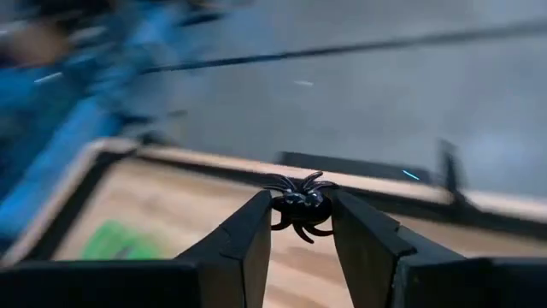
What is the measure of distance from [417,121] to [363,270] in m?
1.394

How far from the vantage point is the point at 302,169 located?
40.8 cm

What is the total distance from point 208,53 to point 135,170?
217.3 centimetres

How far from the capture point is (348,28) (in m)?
1.873

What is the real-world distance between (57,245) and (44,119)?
2792 millimetres

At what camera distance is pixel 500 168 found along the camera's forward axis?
105.8cm

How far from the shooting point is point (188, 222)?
0.463m

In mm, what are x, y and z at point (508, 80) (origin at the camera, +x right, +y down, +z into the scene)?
(1020, -322, 1213)

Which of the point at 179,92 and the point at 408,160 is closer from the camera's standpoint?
the point at 408,160

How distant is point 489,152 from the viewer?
1102 millimetres

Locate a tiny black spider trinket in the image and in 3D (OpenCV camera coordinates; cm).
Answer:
[299, 203], at (0.7, 1.8, 10.0)

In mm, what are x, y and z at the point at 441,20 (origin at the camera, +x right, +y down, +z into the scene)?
(923, -758, 1556)

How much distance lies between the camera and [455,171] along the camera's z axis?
0.296m

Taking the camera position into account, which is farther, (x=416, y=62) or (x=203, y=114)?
(x=203, y=114)

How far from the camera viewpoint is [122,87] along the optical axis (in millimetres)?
2973

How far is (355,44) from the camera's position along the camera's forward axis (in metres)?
1.760

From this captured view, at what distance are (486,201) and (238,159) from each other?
1.122ft
